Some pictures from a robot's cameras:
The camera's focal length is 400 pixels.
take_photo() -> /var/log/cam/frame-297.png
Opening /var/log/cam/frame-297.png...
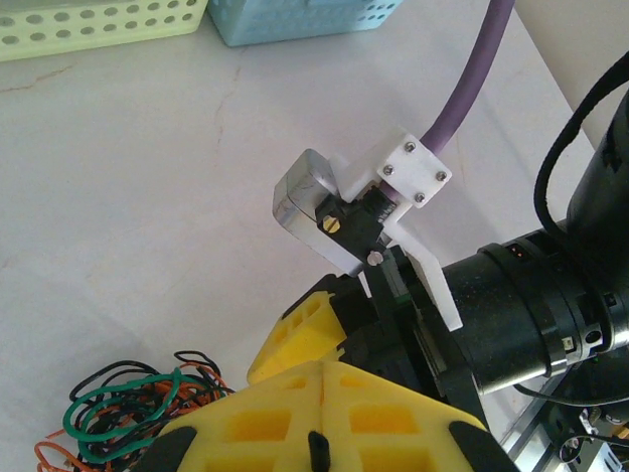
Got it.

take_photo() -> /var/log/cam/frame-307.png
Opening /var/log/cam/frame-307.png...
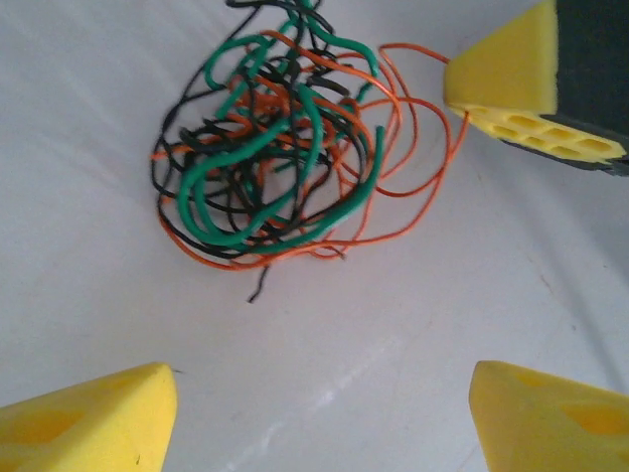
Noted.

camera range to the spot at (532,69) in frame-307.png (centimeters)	12.1
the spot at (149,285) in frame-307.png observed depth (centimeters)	14.9
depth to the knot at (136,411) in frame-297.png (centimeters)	21.8
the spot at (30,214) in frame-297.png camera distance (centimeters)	23.7
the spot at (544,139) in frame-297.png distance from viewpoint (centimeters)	53.9
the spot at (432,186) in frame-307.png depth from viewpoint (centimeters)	20.7
